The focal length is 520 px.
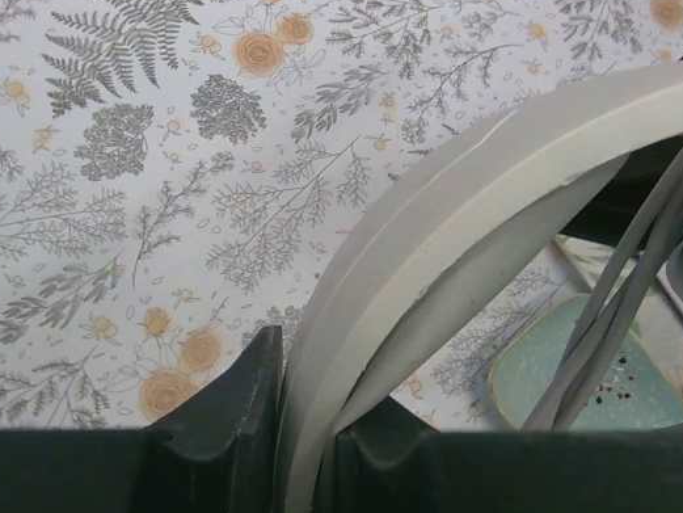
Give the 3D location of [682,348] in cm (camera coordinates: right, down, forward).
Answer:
(30.3, 8.2, 47.3)

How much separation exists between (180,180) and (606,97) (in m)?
0.36

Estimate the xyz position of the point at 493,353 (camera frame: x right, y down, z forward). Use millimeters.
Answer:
(126, 81, 433)

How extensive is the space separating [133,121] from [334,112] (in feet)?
0.54

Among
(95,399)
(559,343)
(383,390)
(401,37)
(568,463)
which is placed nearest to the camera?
(568,463)

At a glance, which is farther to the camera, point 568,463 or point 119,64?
point 119,64

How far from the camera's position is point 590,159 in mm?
79

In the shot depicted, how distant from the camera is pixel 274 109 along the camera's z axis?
42.9cm

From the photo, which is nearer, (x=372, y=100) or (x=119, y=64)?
(x=119, y=64)

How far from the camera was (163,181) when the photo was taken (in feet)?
1.29

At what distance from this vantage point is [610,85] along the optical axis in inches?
3.36

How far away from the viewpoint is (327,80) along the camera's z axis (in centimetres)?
44.7

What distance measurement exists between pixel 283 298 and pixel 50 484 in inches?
14.50

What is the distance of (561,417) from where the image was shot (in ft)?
0.48

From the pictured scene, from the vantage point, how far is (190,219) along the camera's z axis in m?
0.39

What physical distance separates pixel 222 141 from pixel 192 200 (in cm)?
5.5

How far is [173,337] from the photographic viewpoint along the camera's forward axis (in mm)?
372

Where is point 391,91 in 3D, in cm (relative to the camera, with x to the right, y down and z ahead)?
(4.3, -14.4, 46.0)

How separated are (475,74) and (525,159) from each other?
446mm

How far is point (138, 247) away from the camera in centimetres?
37.9

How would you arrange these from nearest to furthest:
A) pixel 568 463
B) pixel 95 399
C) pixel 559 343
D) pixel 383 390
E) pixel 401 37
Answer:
pixel 568 463
pixel 383 390
pixel 95 399
pixel 559 343
pixel 401 37

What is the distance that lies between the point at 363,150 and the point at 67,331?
0.27 meters

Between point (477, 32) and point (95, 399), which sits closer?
point (95, 399)
